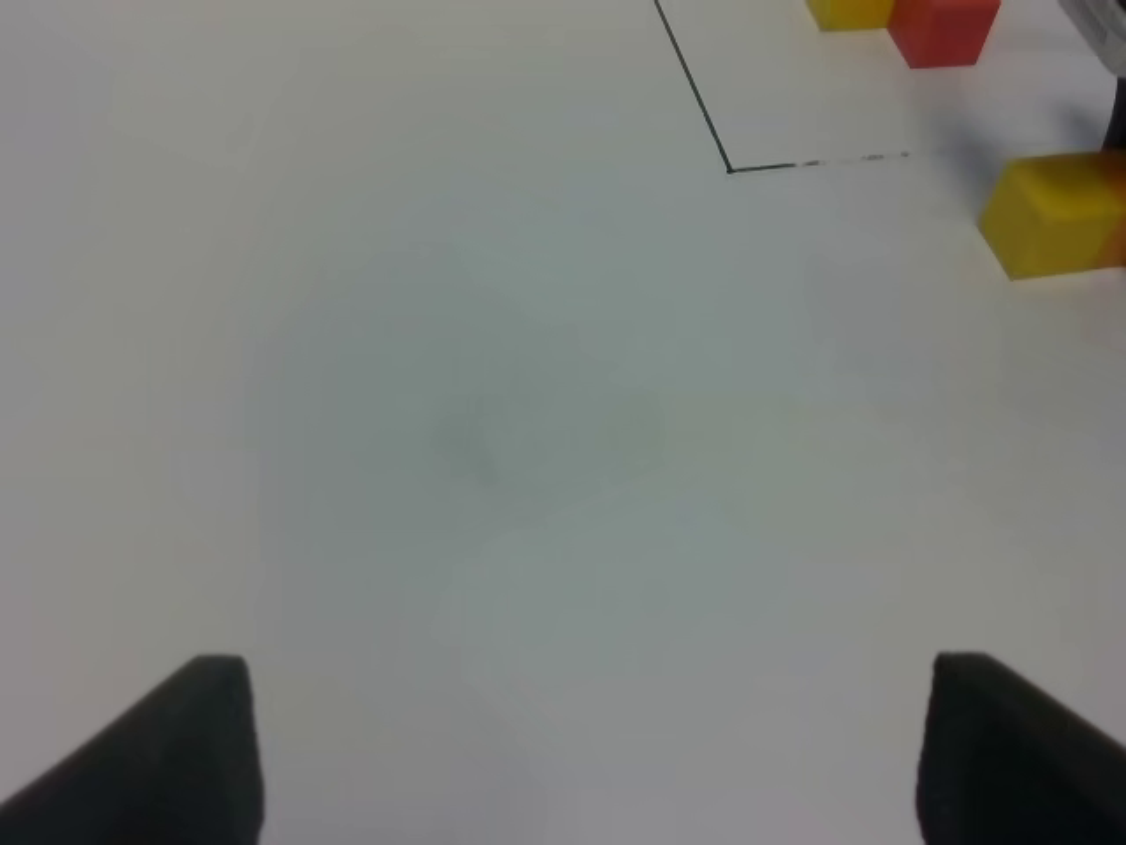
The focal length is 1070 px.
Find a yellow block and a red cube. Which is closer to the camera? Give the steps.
Yellow block: at (1052, 219), depth ≈ 47.9 cm
Red cube: at (940, 34), depth ≈ 59.2 cm
Compare the depths: 47.9 < 59.2
Closer: yellow block
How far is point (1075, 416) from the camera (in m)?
0.456
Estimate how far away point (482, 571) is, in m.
0.402
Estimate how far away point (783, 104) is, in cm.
57.9
